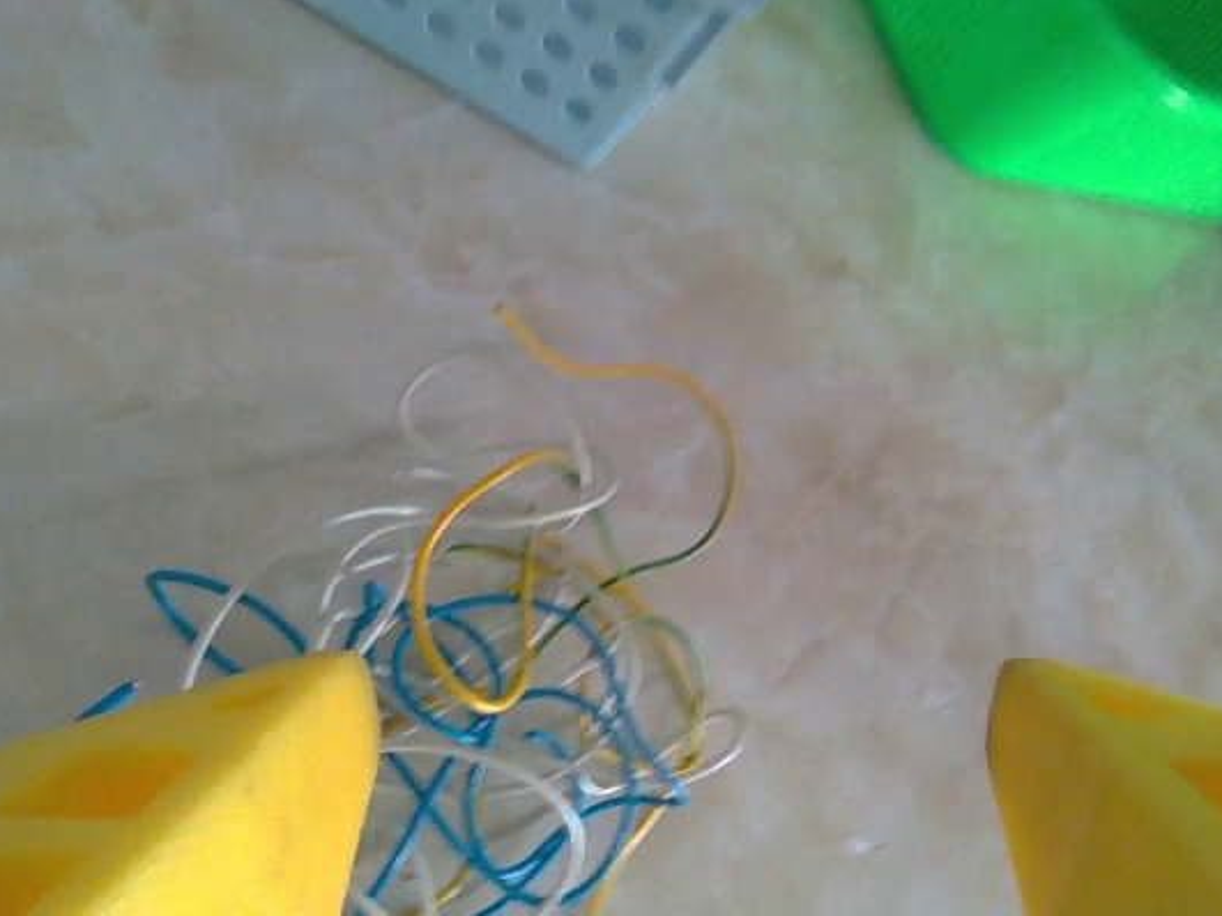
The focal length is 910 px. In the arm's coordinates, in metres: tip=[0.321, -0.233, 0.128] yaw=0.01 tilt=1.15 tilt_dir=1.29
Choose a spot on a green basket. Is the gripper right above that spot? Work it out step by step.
Green basket: pixel (1096, 28)
Spot straight below the gripper: (360, 832)
Offset right in the image ≈ 0.178 m
Offset up in the image ≈ 0.261 m
Image right, in the arm's axes = (cos(yaw), sin(yaw)) = (cos(0.01), sin(0.01)) = (1.000, 0.010)
Image up, in the arm's axes = (-sin(yaw), cos(yaw)) = (-0.010, 1.000)
Move = offset right × image right + offset up × image up = 0.178 × (1.000, 0.010) + 0.261 × (-0.010, 1.000) = (0.175, 0.263) m
Goal = tip + move = (0.321, -0.233) + (0.175, 0.263) = (0.496, 0.030) m
Distance to move = √(0.175² + 0.263²) = 0.316 m
Lined up (within 0.02 m)? 0.316 ≥ 0.02, so no
